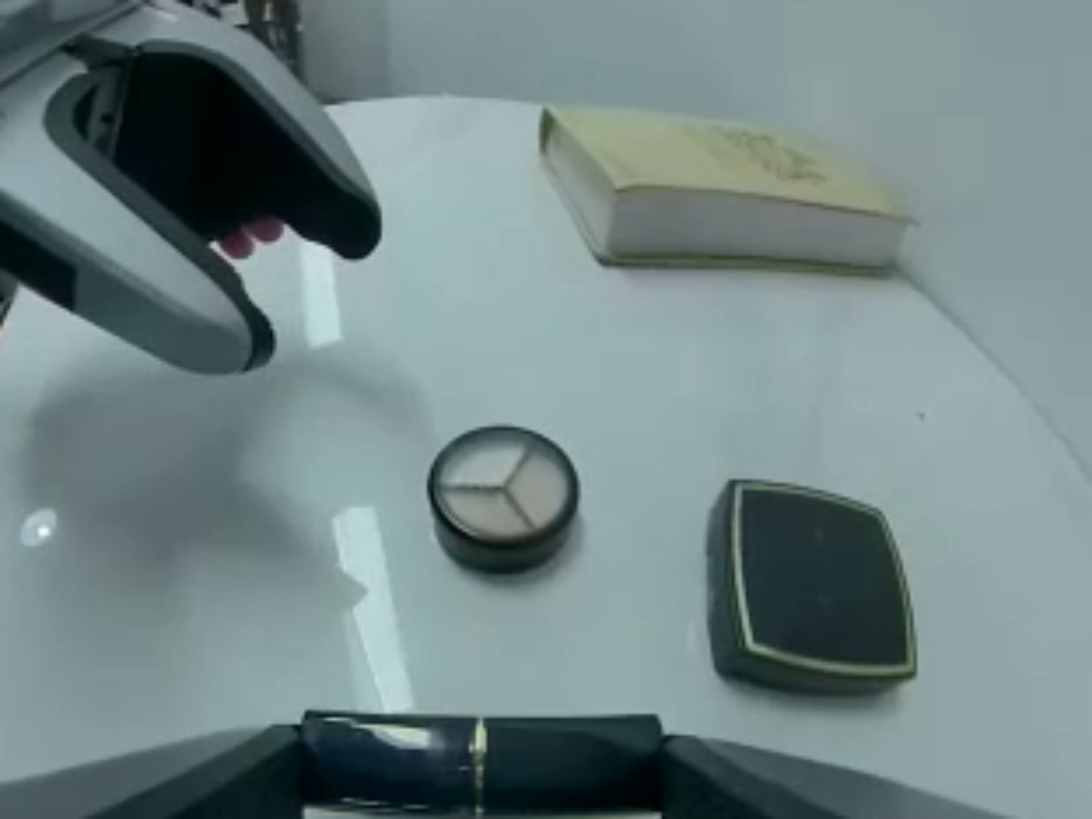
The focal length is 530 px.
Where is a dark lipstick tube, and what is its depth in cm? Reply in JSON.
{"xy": [481, 761], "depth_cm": 9.7}
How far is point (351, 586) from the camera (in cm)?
16.7
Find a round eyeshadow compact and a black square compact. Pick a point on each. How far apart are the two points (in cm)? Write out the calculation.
Round eyeshadow compact: at (505, 495), depth ≈ 16.8 cm
Black square compact: at (813, 579), depth ≈ 15.2 cm
Difference in the image plane ≈ 10.2 cm
Depth difference = 16.8 - 15.2 = 1.6 cm
Distance = sqrt(difference in the image plane^2 + depth difference^2) = sqrt(10.2^2 + 1.6^2) = 10.3 cm
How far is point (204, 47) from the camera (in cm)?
12.2
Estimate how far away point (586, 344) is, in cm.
23.9
